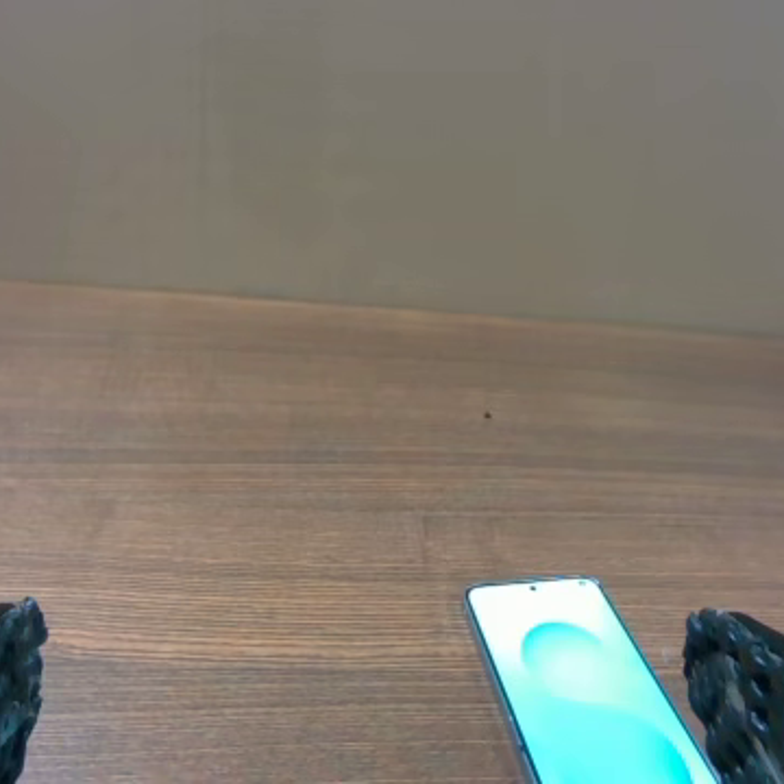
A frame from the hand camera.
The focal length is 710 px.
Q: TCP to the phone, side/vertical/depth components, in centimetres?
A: 8.5 centimetres to the right, 16.6 centimetres down and 12.3 centimetres forward
